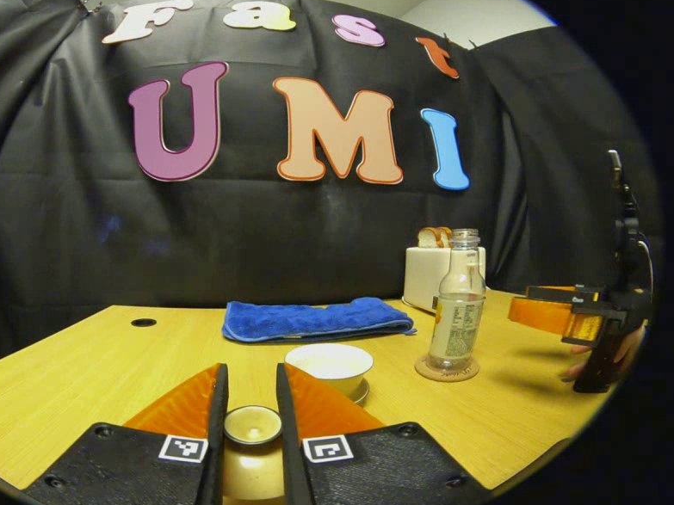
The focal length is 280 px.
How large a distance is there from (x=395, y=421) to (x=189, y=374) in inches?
9.55

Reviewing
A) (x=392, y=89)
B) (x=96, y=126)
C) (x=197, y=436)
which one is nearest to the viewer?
(x=197, y=436)

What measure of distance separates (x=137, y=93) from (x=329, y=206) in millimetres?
587

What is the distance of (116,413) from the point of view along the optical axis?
149 millimetres

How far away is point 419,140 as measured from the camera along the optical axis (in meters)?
0.71

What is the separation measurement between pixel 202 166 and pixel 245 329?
1.234 feet

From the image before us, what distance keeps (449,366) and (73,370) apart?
469 millimetres

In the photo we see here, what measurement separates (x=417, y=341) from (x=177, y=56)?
93.0 centimetres

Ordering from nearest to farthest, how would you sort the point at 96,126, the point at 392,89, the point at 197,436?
the point at 197,436
the point at 96,126
the point at 392,89

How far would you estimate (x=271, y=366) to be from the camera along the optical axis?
328 mm

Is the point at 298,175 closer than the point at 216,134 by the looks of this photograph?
No

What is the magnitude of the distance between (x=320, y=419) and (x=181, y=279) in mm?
590

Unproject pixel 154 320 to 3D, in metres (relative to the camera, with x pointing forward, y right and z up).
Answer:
(0.453, -0.360, -0.165)

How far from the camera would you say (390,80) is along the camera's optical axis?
688 millimetres

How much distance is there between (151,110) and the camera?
45.0cm

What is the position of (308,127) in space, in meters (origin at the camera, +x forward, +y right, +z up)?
(0.583, -0.048, 0.329)

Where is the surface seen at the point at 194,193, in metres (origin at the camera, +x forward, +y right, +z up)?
(0.533, -0.306, 0.152)

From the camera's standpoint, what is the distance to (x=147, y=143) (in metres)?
0.47

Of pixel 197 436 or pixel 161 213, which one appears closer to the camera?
pixel 197 436

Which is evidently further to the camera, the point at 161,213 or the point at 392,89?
the point at 392,89

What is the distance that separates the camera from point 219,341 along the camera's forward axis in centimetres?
39.7

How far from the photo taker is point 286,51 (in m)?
0.57

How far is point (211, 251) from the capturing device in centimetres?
57.3
